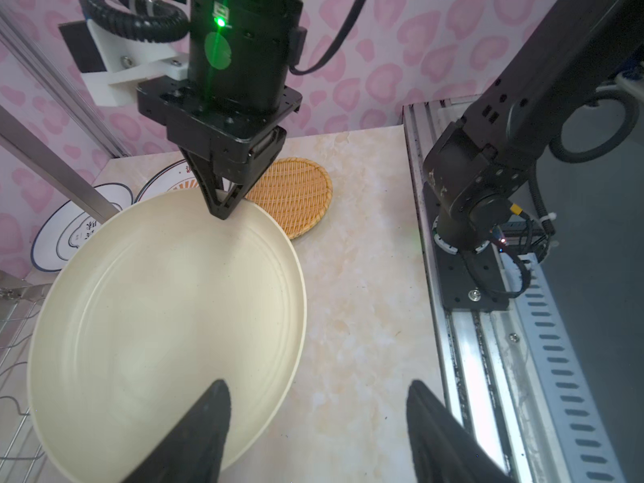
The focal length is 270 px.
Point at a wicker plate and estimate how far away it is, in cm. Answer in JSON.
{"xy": [291, 192], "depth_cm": 47.6}
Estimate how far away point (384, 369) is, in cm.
30.6
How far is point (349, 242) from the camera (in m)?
0.407
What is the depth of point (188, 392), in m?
0.190
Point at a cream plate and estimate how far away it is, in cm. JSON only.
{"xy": [176, 302], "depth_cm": 21.9}
